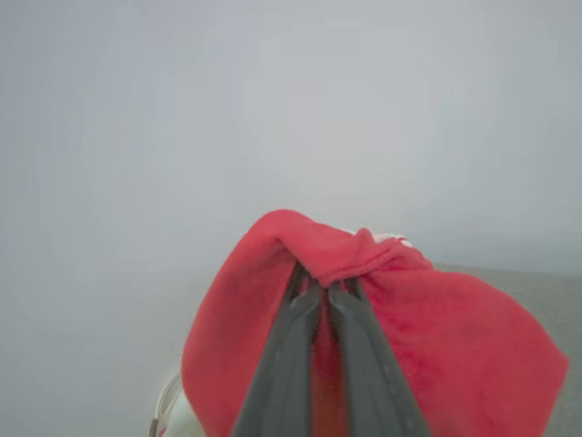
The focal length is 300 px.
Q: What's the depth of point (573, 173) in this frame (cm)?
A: Around 38 cm.
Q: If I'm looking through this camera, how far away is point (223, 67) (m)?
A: Around 0.49 m.
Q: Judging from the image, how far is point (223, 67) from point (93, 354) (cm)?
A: Around 54 cm.
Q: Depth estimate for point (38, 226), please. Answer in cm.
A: Around 46 cm.
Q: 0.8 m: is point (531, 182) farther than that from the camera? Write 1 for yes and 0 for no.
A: 0
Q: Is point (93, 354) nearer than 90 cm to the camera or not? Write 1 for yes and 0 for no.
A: 1
